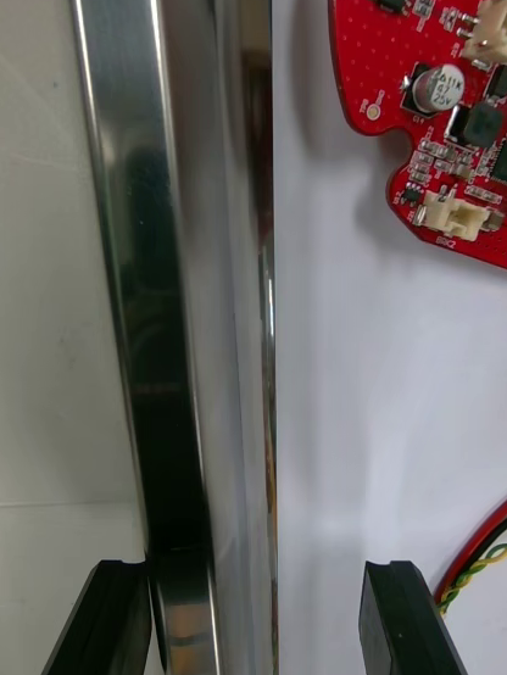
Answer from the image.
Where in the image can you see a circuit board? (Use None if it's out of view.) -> column 464, row 100
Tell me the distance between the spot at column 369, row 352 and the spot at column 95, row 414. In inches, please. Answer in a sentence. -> Measured point to point, the spot at column 369, row 352 and the spot at column 95, row 414 are 2.4 inches apart.
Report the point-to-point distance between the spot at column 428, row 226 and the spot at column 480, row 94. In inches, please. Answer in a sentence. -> The real-world distance between the spot at column 428, row 226 and the spot at column 480, row 94 is approximately 0.9 inches.
